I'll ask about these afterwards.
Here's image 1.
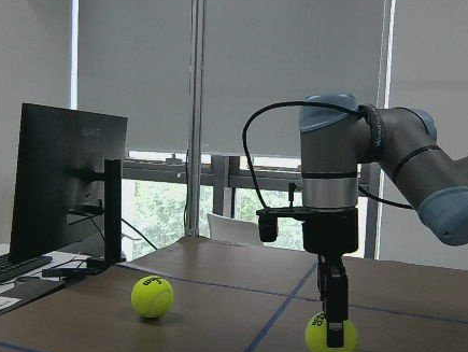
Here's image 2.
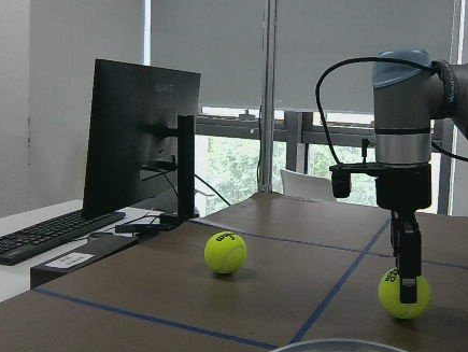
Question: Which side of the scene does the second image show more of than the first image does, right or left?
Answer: Left

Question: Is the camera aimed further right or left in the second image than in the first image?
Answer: Left

